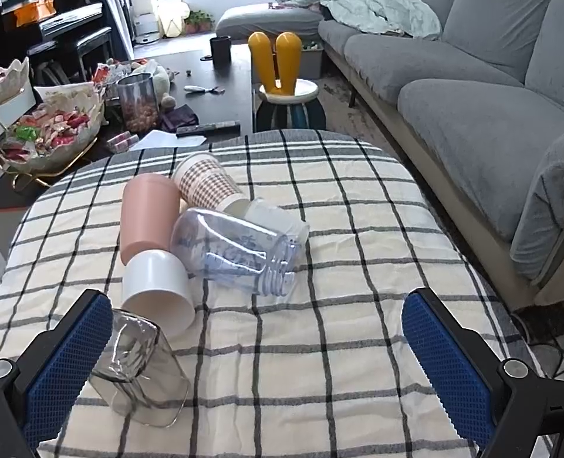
What's the range from the camera to the point at (200, 434), in inches? -> roughly 9.9 inches
Check whether the camera can see a grey sofa. True or false? -> true
Check whether the camera can see a pink cup. True or false? -> true
How far into the scene is the point at (409, 450), counting from the camera, in inches? -> roughly 9.2 inches
